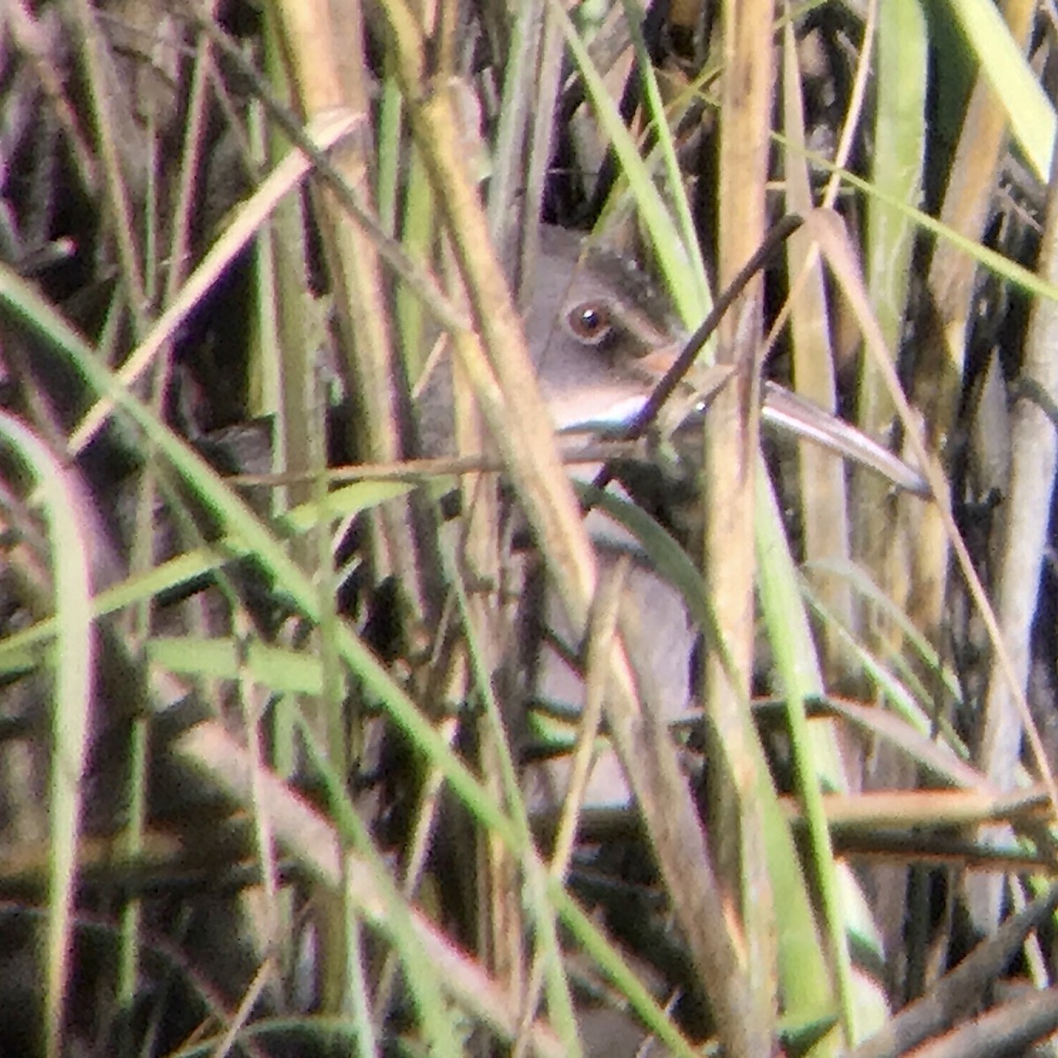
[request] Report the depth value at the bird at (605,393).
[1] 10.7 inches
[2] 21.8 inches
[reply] [2]
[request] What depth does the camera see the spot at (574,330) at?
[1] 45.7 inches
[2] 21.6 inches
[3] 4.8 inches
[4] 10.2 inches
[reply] [2]
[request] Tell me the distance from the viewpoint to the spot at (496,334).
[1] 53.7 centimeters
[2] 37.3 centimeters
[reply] [2]
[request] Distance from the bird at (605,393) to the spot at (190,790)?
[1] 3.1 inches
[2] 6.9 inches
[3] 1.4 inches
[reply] [2]
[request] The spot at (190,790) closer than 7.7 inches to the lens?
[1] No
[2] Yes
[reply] [1]
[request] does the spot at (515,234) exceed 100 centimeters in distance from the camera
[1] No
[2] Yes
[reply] [1]
